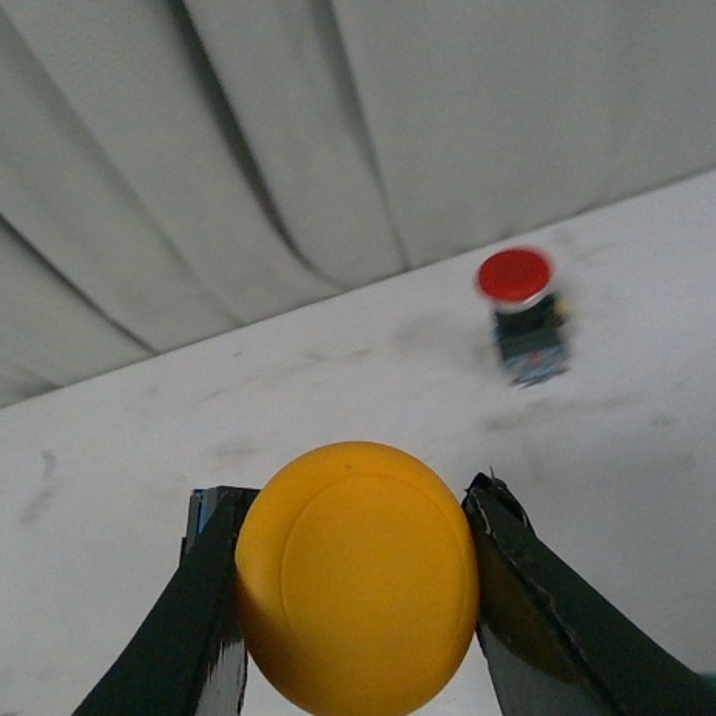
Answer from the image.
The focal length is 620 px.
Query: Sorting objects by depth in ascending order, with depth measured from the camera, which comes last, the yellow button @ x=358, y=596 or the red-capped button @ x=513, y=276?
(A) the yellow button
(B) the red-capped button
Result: B
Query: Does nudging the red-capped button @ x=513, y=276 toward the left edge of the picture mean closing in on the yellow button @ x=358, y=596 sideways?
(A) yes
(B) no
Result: A
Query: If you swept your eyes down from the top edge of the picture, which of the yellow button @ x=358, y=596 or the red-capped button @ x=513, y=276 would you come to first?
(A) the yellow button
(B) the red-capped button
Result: B
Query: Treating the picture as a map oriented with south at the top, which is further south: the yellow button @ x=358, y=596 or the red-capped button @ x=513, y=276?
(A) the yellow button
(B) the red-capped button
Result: B
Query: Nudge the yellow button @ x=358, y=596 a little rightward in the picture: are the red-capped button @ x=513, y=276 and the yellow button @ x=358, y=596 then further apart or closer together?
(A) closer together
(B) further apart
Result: A
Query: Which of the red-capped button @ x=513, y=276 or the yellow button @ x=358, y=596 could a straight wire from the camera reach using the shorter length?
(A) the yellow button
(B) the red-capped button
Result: A
